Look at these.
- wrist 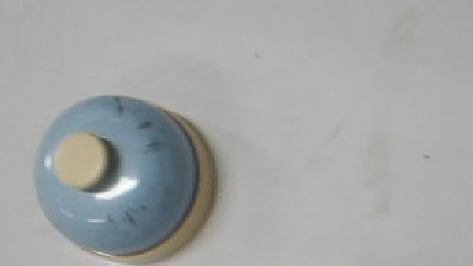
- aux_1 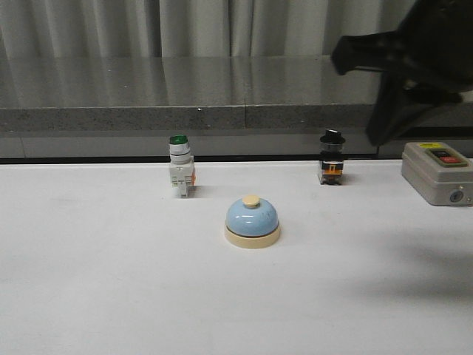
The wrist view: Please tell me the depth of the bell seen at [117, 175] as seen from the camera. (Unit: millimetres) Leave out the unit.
236
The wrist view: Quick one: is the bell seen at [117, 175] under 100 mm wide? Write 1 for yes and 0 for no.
1
